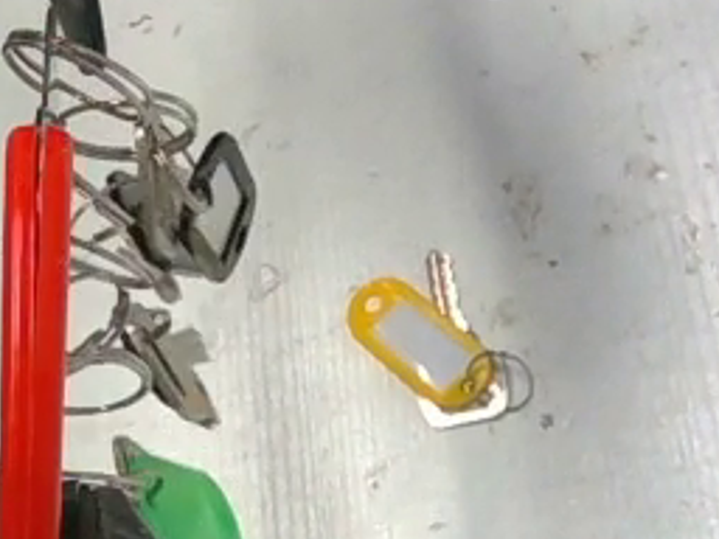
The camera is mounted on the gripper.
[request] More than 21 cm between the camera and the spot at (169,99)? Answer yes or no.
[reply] Yes
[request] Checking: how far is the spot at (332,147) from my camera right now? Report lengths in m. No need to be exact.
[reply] 0.40 m
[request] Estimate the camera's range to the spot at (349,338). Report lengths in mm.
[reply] 378 mm
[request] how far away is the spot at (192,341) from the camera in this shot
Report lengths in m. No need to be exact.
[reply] 0.38 m
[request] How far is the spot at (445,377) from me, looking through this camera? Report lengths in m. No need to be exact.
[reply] 0.36 m
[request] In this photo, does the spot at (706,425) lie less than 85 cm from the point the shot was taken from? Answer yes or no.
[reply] Yes
